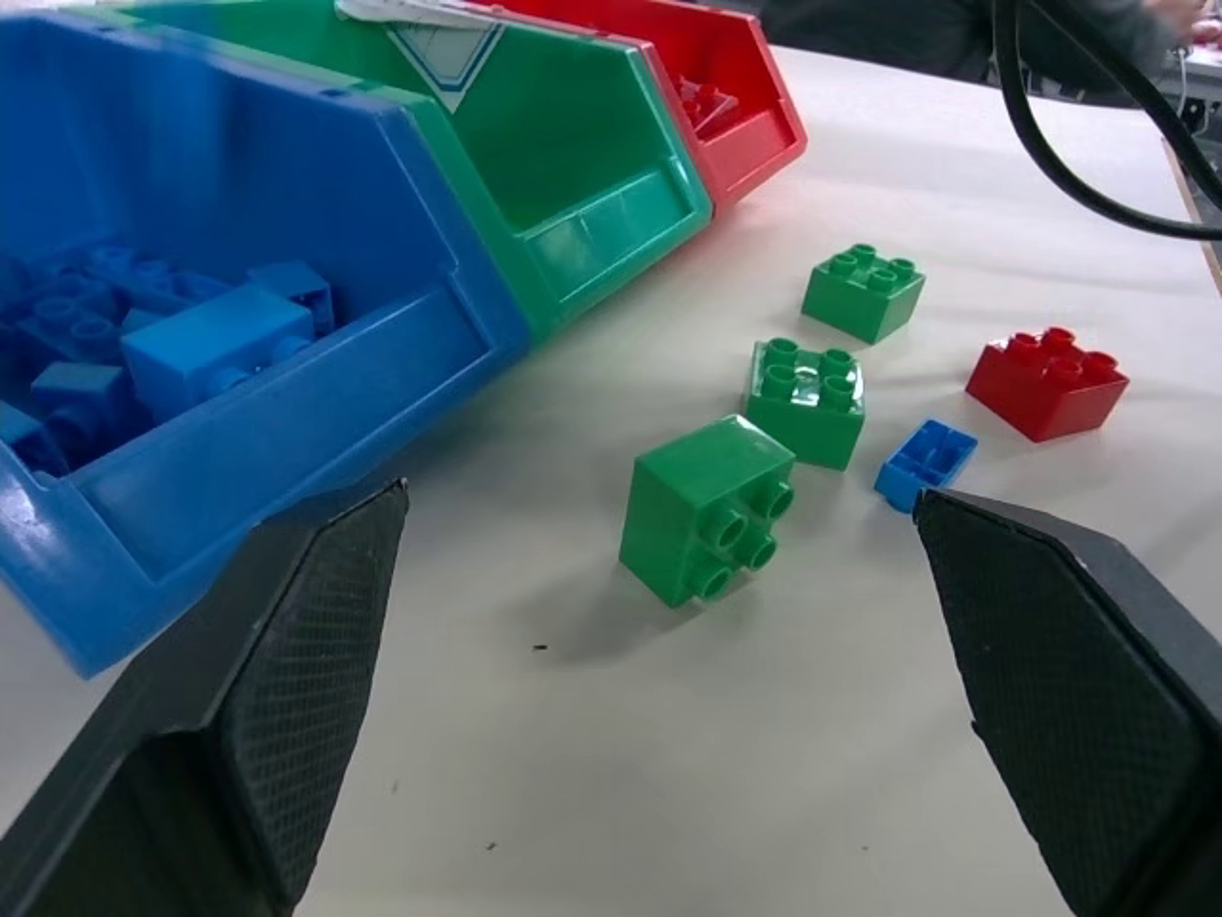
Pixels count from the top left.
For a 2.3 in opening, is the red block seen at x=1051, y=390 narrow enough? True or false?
true
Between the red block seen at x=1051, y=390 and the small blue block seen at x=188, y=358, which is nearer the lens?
the small blue block
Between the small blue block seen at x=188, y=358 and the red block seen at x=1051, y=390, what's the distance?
9.1 in
